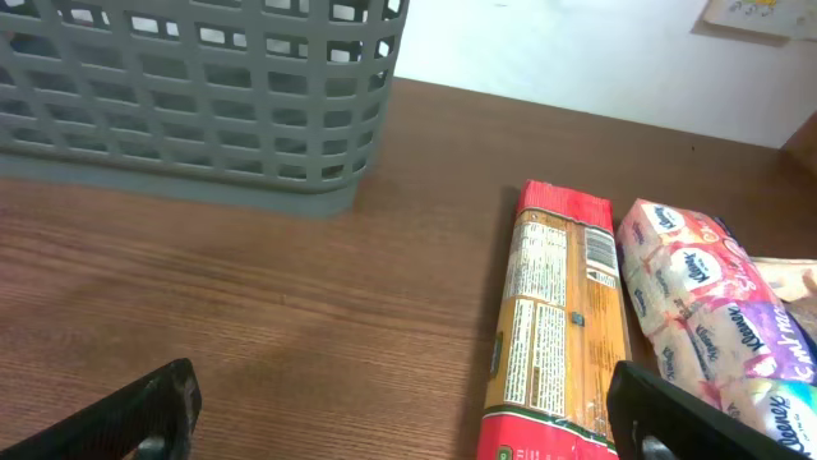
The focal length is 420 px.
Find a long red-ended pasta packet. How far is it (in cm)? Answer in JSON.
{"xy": [559, 349], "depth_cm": 24.7}
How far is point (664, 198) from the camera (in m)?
0.46
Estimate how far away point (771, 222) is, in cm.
45.3
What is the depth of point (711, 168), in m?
0.53
